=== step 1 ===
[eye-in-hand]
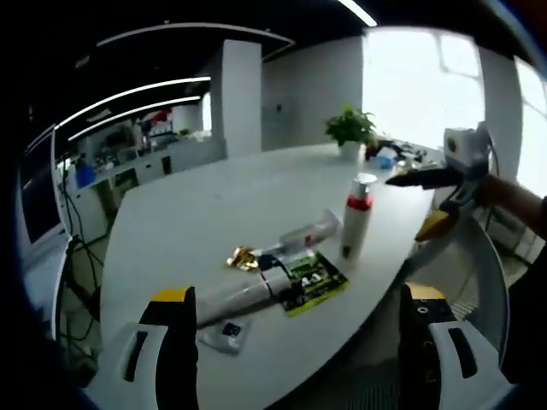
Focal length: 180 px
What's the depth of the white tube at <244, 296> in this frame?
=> Maybe 23.3 cm.
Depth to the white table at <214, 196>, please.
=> 60.5 cm or so.
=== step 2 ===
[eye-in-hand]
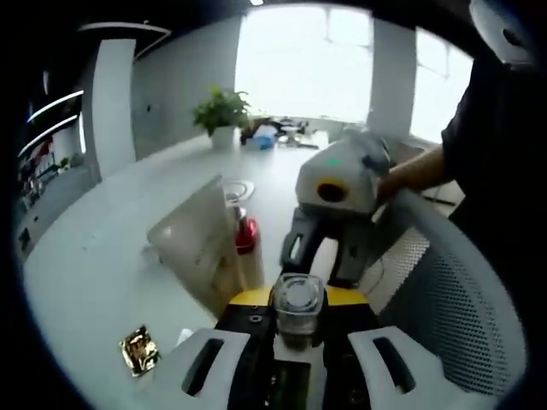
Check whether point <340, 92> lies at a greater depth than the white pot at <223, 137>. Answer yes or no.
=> Yes.
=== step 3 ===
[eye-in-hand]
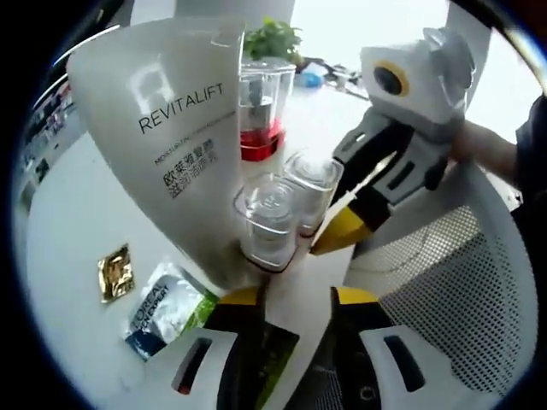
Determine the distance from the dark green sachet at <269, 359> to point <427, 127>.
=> Roughly 21.5 cm.
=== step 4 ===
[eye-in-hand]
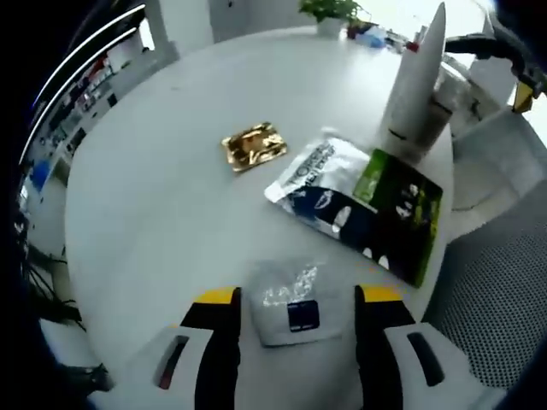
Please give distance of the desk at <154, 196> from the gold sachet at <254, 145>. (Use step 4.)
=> 12.9 cm
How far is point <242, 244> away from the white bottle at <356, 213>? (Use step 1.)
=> Somewhere around 24.4 cm.
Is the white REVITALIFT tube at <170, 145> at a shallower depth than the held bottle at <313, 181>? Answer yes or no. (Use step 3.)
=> Yes.
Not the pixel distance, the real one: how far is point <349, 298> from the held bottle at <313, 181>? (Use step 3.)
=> Estimated: 6.5 cm.
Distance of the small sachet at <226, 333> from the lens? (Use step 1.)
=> The camera is 19.7 cm from the small sachet at <226, 333>.
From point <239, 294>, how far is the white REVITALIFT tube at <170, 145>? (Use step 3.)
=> Close to 8.8 cm.
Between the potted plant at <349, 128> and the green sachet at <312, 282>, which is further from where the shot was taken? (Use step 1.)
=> That would be the potted plant.
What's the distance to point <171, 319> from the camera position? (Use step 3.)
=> Somewhere near 11.9 cm.
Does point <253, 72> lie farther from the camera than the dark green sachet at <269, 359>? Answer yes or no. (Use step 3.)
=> No.
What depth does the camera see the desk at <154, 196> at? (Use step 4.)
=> Roughly 16.2 cm from the viewpoint.
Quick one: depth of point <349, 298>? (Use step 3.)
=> It's about 8.6 cm away.
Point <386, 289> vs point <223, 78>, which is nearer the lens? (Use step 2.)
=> Going with point <386, 289>.
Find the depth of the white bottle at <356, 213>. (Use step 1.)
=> I'd estimate 26.8 cm.
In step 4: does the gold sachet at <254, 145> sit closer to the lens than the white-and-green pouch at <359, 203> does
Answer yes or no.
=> No.
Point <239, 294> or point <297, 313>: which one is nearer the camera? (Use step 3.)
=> The closer one is point <239, 294>.
